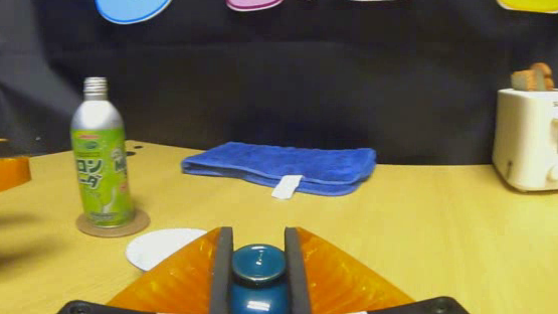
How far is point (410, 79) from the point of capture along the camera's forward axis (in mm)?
532

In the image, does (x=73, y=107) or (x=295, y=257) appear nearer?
(x=295, y=257)

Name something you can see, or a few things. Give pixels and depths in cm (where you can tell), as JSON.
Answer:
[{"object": "wooden table", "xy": [467, 254], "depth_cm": 27.2}, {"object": "white toaster", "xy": [542, 138]}, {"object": "teal lid", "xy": [258, 299], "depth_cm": 10.8}, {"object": "bottle", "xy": [100, 163], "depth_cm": 30.8}, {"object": "blue towel", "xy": [281, 166], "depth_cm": 58.6}]

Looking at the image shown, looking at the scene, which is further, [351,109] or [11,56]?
[11,56]

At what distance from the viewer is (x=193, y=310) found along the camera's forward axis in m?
0.085

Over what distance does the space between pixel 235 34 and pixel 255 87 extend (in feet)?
0.430

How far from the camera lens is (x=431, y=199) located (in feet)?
1.413

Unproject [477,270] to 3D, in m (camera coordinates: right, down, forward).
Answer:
(0.178, 0.128, 0.239)

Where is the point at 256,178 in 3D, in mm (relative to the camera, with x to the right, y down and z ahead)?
(-38, 44, 561)

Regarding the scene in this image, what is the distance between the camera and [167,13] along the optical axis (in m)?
0.634

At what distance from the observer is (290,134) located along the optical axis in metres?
0.677

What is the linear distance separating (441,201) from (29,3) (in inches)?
53.37

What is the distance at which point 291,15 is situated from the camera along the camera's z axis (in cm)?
55.0

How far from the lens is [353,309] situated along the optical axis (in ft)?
0.283

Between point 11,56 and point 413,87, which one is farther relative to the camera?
point 11,56

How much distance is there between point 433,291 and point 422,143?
412 mm

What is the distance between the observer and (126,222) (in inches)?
13.96

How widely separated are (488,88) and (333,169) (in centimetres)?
32.8
